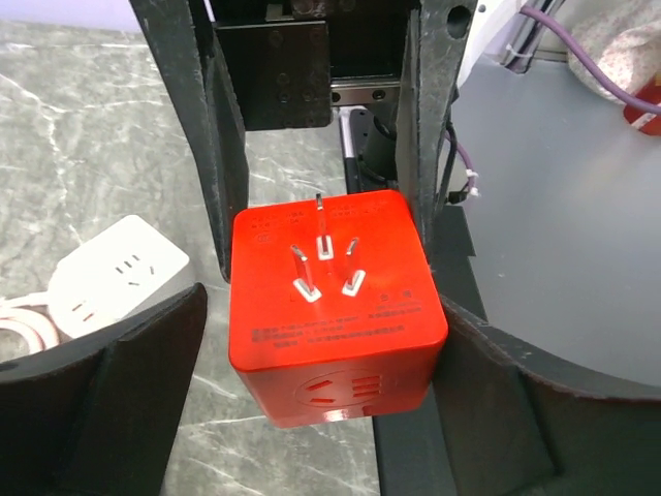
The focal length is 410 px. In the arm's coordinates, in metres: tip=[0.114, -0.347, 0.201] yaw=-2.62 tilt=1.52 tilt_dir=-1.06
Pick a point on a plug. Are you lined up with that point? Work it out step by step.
Plug: pixel (338, 326)
Spot straight below the gripper: (313, 298)
Error right in the image ≈ 0.005 m
Error up in the image ≈ -0.026 m
Image right, in the arm's axes = (cos(yaw), sin(yaw)) = (cos(-2.62), sin(-2.62)) = (-0.867, -0.498)
Image up, in the arm's axes = (-sin(yaw), cos(yaw)) = (0.498, -0.867)
Move = error right · image right + error up · image up = 0.005 · (-0.867, -0.498) + (-0.026) · (0.498, -0.867) = (-0.017, 0.020) m
Goal = tip + move = (0.114, -0.347) + (-0.017, 0.020) = (0.097, -0.327) m
Length of the move = √((-0.017)² + 0.020²) = 0.026 m
Lined up (within 0.02 m)? 0.026 ≥ 0.02, so no
